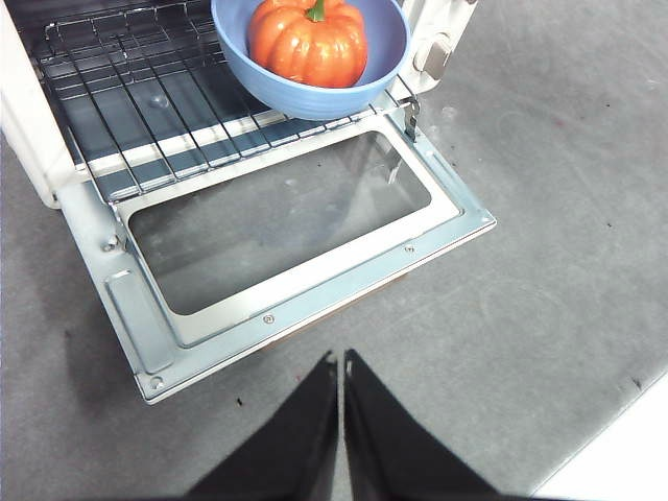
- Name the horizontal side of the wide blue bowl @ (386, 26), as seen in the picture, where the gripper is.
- Left
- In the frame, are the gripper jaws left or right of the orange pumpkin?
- Right
